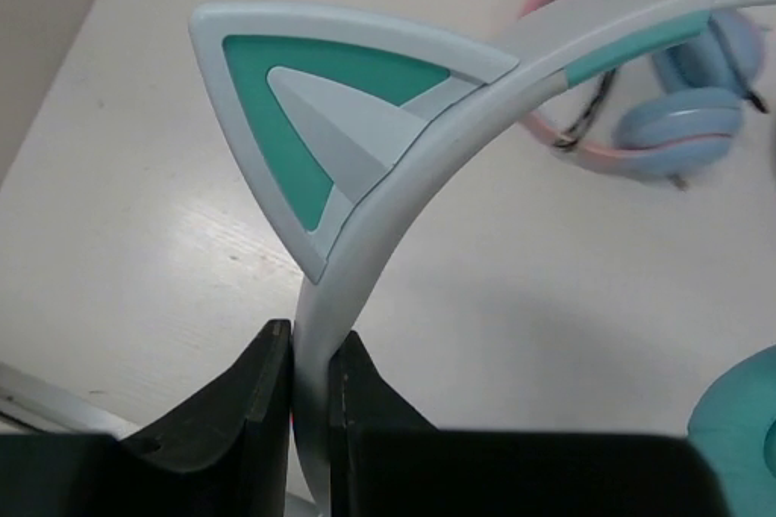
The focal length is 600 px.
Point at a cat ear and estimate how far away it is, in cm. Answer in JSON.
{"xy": [306, 99], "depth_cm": 10.0}
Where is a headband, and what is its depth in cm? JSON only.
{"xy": [458, 129], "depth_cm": 10.1}
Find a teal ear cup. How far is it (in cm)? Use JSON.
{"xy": [761, 463], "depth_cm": 15.9}
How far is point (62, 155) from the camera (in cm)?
52.0
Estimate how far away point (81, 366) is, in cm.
50.3
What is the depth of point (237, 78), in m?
0.099
